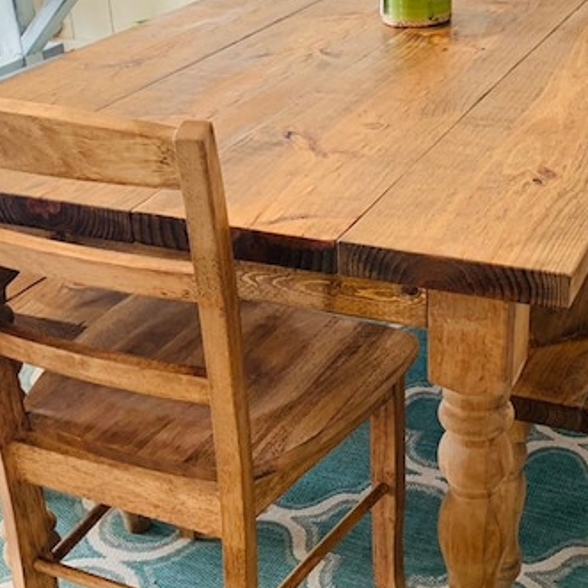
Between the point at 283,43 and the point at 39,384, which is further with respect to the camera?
the point at 283,43

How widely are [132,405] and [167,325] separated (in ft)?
0.58

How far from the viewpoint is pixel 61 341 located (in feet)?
4.15

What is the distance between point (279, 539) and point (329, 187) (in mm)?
854

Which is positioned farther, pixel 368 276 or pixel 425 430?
pixel 425 430

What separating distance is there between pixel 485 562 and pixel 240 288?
18.0 inches

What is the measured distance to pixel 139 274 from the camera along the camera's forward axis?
1.11 m

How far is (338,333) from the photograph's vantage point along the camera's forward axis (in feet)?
5.01

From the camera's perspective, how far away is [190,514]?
1.28 metres

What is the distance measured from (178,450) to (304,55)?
700 millimetres

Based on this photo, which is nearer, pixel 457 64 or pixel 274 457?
pixel 274 457

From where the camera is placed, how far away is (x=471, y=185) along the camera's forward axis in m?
1.22

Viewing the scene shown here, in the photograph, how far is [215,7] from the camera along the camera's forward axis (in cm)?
202

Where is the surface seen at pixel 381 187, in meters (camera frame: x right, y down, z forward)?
(0.10, -0.12, 1.22)

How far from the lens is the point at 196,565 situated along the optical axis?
1.82 meters

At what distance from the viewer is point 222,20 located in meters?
1.94

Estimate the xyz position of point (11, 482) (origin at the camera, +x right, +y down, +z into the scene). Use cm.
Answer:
(-36, 24, 139)

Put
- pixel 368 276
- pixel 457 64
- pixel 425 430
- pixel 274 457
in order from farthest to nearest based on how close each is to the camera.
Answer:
pixel 425 430, pixel 457 64, pixel 274 457, pixel 368 276

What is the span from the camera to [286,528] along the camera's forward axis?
6.25ft

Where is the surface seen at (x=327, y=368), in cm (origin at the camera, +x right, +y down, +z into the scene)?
(5, 10, 145)

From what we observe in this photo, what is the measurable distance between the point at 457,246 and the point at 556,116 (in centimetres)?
44

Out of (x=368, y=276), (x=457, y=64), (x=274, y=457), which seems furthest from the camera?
(x=457, y=64)

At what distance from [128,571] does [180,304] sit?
52cm
